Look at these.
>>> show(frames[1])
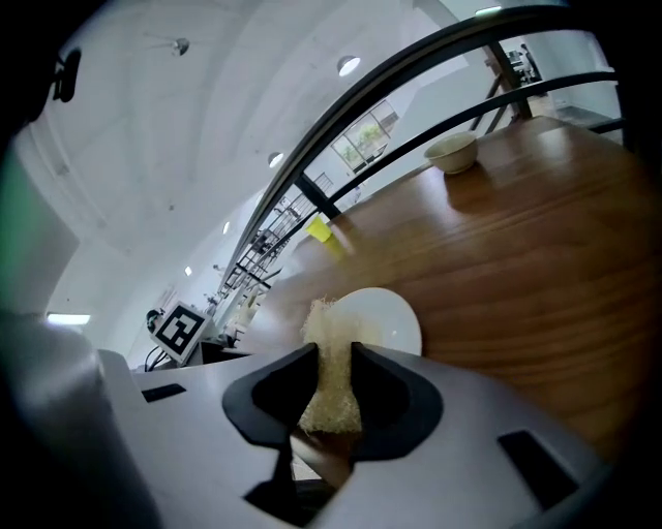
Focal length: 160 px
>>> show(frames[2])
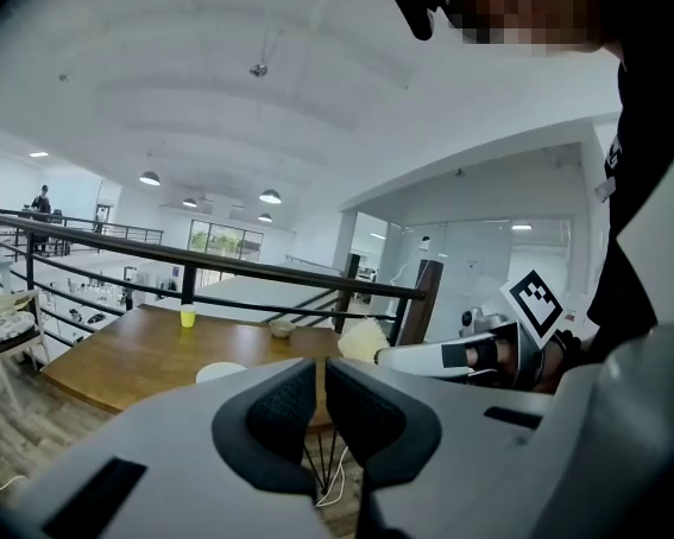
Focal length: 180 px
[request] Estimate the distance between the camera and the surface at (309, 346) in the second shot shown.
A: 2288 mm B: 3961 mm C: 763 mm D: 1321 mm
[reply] C
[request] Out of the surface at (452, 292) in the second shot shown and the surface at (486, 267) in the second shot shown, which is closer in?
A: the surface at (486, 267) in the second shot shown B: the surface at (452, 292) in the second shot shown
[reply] A
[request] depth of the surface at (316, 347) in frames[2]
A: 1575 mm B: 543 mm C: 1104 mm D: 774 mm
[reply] D
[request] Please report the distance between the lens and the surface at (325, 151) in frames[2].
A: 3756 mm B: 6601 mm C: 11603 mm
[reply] A
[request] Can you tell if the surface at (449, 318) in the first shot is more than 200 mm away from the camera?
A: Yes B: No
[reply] B
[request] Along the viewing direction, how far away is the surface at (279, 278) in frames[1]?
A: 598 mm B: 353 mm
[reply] A
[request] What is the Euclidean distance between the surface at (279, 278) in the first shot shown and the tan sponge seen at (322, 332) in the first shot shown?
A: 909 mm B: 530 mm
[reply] B
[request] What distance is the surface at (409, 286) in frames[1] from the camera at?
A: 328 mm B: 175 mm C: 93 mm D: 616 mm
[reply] B
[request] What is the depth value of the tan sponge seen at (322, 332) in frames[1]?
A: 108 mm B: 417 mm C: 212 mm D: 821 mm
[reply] A
